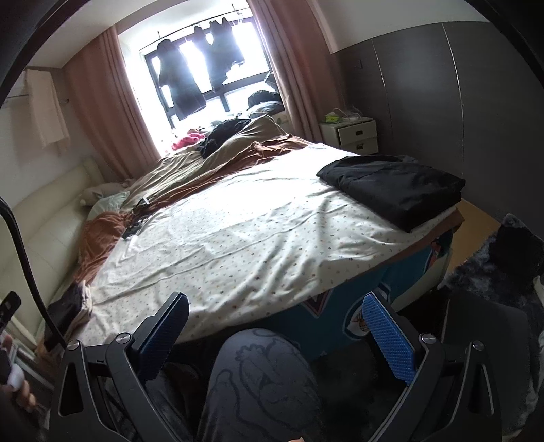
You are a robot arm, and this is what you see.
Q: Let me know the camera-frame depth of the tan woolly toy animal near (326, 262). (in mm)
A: can't see any tan woolly toy animal
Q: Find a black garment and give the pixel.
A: (394, 190)
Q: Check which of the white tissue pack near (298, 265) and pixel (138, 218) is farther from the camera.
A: no white tissue pack in view
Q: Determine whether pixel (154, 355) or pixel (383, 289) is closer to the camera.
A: pixel (154, 355)
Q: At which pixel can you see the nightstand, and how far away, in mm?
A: (354, 134), 1488 millimeters
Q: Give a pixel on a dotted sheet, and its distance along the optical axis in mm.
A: (237, 244), 535 millimeters
